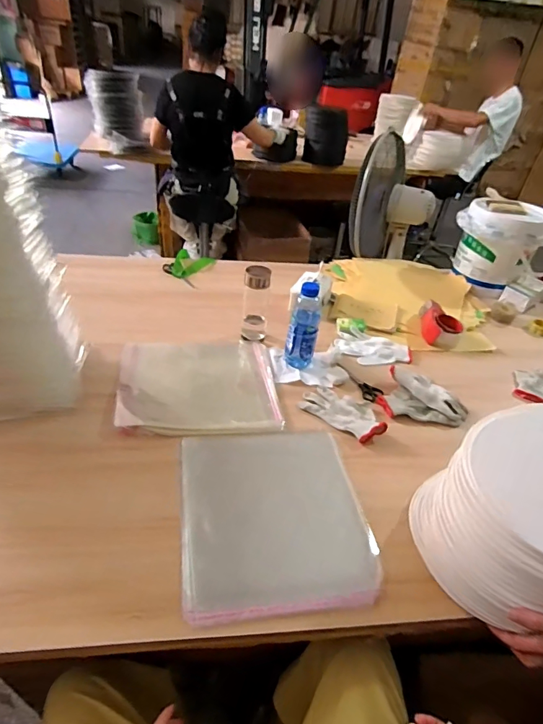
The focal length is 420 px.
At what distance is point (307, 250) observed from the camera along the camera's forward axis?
2.490 meters

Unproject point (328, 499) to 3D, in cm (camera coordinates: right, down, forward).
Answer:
(9.9, 24.0, 71.8)

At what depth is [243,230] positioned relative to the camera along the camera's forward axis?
253.3 cm

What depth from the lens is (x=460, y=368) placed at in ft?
3.515

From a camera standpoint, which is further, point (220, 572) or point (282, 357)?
point (282, 357)

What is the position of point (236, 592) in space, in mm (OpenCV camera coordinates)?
(-50, 331, 578)

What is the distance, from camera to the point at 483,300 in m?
1.351

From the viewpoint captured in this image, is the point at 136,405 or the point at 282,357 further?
the point at 282,357

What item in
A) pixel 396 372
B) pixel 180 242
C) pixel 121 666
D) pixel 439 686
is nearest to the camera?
pixel 121 666

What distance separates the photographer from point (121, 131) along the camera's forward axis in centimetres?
250.0

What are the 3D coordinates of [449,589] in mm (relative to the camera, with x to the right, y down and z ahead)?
(258, 330, 594)

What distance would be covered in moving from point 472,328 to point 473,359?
0.517 feet

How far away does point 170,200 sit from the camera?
7.170 ft

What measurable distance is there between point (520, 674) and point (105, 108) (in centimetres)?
301.0

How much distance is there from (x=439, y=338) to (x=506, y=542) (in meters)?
0.712

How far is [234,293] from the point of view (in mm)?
1271

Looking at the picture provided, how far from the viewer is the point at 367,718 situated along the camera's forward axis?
0.511 m

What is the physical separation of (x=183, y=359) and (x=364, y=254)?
900 mm

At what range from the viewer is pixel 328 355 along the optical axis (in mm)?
1047

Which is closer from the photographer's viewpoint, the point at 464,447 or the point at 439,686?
the point at 464,447

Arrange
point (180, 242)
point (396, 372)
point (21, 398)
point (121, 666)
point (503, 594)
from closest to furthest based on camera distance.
point (503, 594), point (121, 666), point (21, 398), point (396, 372), point (180, 242)

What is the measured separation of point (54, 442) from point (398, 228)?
1340 millimetres

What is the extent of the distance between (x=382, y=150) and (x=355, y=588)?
1.364m
